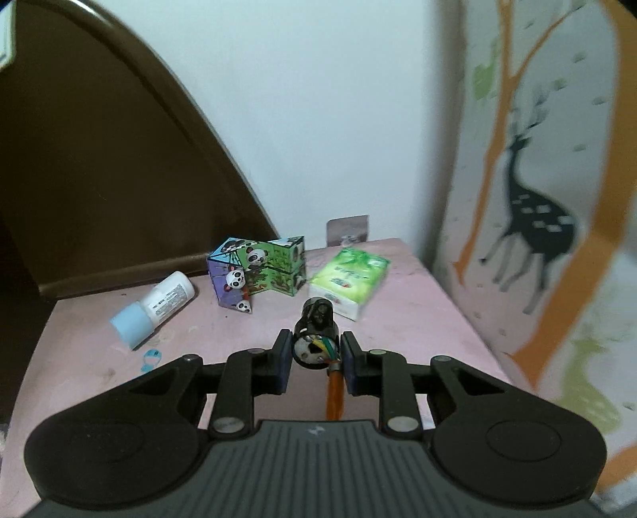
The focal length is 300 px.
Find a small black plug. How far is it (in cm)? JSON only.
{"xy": [316, 335], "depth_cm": 12.9}
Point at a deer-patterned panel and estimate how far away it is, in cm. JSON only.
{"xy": [537, 199], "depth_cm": 15.1}
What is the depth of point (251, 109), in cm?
25.9
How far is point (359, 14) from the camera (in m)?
0.218
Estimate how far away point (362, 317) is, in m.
0.270
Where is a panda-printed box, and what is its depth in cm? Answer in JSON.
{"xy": [258, 273], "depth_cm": 29.0}
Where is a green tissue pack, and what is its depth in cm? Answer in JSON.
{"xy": [350, 281], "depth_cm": 27.5}
